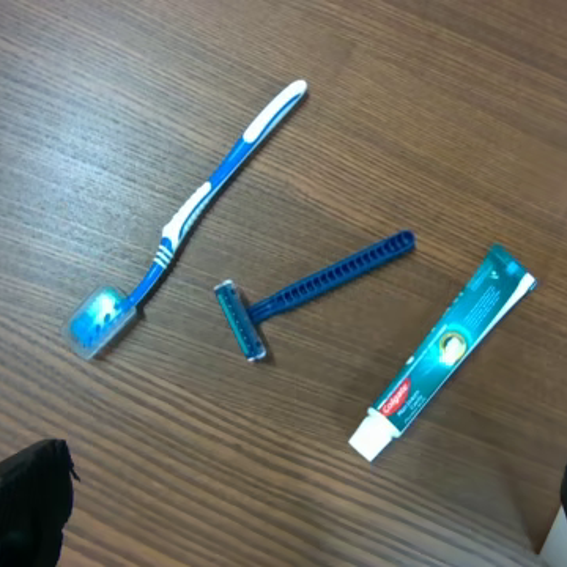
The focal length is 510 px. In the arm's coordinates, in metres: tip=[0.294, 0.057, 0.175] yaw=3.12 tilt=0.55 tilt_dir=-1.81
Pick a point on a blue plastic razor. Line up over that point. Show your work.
Blue plastic razor: pixel (244, 317)
Going straight down, the gripper lands at: (271, 372)
Offset right in the image ≈ -0.016 m
Offset up in the image ≈ 0.031 m
Image right, in the arm's axes = (cos(yaw), sin(yaw)) = (cos(3.12), sin(3.12)) = (-1.000, 0.022)
Image up, in the arm's axes = (-sin(yaw), cos(yaw)) = (-0.022, -1.000)
Move = offset right * image right + offset up * image up = -0.016 * (-1.000, 0.022) + 0.031 * (-0.022, -1.000) = (0.015, -0.031) m
Goal = tip + move = (0.294, 0.057) + (0.015, -0.031) = (0.309, 0.026) m
Length of the move = sqrt(0.015^2 + (-0.031)^2) = 0.034 m
Lined up before the move (within 0.02 m)? 0.034 >= 0.02, so no
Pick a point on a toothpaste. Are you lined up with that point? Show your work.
Toothpaste: pixel (503, 282)
Going straight down, the gripper lands at: (271, 372)
Offset right in the image ≈ 0.132 m
Offset up in the image ≈ 0.053 m
Image right, in the arm's axes = (cos(yaw), sin(yaw)) = (cos(3.12), sin(3.12)) = (-1.000, 0.022)
Image up, in the arm's axes = (-sin(yaw), cos(yaw)) = (-0.022, -1.000)
Move = offset right * image right + offset up * image up = 0.132 * (-1.000, 0.022) + 0.053 * (-0.022, -1.000) = (-0.133, -0.050) m
Goal = tip + move = (0.294, 0.057) + (-0.133, -0.050) = (0.161, 0.007) m
Length of the move = sqrt((-0.133)^2 + (-0.050)^2) = 0.142 m
Lined up (within 0.02 m)? 0.142 >= 0.02, so no
